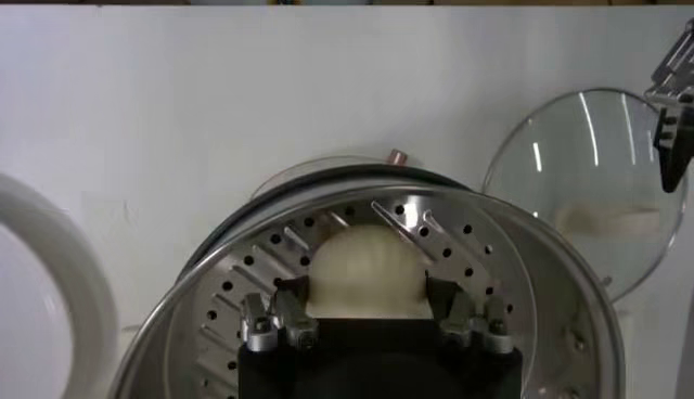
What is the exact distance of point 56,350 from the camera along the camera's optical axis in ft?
1.172

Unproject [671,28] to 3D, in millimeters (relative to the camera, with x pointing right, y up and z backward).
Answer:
(380, 204, -419)

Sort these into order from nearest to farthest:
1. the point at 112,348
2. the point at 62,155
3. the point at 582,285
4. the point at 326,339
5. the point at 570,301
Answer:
the point at 326,339
the point at 582,285
the point at 570,301
the point at 62,155
the point at 112,348

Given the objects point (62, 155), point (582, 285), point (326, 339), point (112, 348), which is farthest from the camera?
point (112, 348)

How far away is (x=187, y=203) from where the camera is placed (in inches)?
14.34

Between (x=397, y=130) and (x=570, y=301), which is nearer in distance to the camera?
(x=570, y=301)

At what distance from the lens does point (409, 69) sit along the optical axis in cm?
37.8

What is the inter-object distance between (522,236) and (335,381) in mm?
186

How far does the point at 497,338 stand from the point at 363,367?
60 mm

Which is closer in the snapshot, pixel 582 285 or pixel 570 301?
pixel 582 285

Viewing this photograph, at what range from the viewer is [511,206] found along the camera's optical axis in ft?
0.586

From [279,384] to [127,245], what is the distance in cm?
31.5

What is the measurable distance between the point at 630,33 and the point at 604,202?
0.201 meters

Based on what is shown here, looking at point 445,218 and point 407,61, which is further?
point 407,61

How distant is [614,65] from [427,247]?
0.357 meters

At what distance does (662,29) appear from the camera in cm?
41.7

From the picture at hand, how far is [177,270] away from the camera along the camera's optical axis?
1.232ft

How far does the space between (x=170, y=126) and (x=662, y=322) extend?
686 mm

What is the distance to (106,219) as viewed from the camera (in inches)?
13.95

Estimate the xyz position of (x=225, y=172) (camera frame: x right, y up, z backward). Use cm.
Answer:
(-13.0, 2.9, -36.5)

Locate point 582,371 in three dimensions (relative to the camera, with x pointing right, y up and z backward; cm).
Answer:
(16.1, -11.8, -24.4)

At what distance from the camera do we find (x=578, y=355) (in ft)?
0.807

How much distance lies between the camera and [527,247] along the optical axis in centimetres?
25.6
